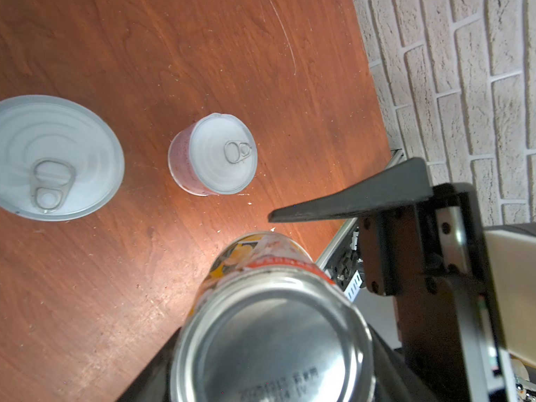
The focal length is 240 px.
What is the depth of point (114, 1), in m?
0.224
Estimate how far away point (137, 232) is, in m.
0.238
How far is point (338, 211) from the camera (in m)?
0.117
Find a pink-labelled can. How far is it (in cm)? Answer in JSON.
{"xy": [211, 150], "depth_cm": 22.5}
